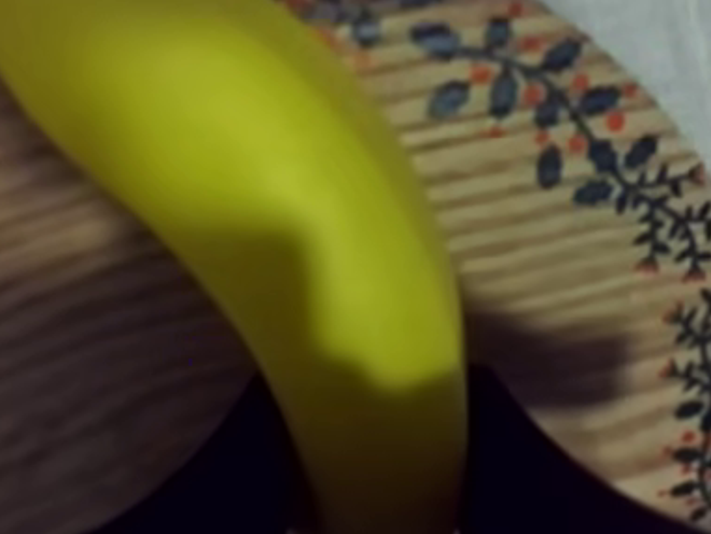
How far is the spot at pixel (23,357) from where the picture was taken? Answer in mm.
131 millimetres.
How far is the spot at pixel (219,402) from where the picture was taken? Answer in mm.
143 millimetres.
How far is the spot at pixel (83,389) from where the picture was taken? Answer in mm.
136 millimetres.
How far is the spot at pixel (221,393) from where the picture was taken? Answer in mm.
142 millimetres.
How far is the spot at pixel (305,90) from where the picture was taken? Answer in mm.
85 millimetres.
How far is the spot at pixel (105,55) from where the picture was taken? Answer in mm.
77 millimetres.
